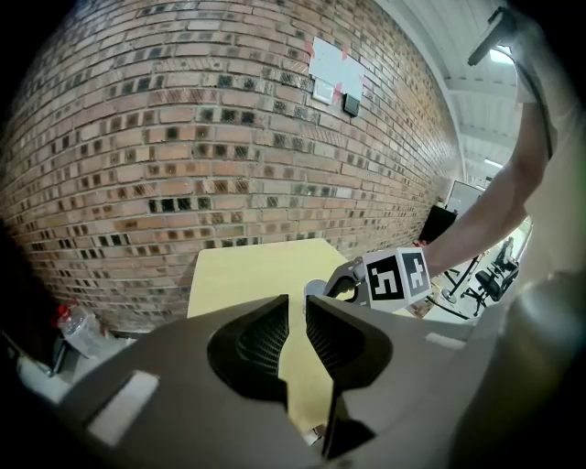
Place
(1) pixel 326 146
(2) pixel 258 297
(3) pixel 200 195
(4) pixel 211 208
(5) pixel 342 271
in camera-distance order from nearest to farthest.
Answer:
(5) pixel 342 271, (2) pixel 258 297, (3) pixel 200 195, (4) pixel 211 208, (1) pixel 326 146

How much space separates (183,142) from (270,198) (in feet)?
1.221

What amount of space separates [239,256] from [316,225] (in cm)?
41.2

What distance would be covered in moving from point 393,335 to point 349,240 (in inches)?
37.19

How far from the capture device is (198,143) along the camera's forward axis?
1.137 ft

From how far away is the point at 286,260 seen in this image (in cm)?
54.7

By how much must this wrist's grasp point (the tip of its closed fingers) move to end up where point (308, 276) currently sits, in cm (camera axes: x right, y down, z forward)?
(4.1, 11.0, 37.0)

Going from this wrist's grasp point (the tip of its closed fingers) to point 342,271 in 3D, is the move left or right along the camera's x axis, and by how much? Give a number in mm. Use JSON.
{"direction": "right", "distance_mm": 84}

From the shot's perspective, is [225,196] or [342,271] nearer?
[342,271]

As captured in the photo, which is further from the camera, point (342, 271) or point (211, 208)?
point (211, 208)

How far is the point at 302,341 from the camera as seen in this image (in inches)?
10.74

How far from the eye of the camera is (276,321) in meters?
0.087

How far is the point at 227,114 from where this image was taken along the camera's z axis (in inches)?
13.47

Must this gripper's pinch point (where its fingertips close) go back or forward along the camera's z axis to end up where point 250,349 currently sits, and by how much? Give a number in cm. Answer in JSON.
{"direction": "back", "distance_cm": 5.2}

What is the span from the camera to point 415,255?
0.141 metres

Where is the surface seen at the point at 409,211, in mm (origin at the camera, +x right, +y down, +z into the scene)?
(1233, -209, 1220)

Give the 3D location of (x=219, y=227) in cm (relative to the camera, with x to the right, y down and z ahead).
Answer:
(-29.9, -1.2, 50.9)

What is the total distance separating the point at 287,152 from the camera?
0.489 metres

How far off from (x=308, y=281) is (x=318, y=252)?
7.92 inches

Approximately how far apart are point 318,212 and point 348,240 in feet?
1.247

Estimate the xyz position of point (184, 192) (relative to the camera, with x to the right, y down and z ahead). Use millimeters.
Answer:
(-381, -131, 395)

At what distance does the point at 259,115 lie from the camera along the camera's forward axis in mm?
384

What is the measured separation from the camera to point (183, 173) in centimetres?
36.7

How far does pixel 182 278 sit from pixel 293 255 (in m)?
0.534

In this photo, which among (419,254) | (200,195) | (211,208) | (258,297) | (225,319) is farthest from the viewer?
(211,208)

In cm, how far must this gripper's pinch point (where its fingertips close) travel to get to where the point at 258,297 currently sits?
31.7
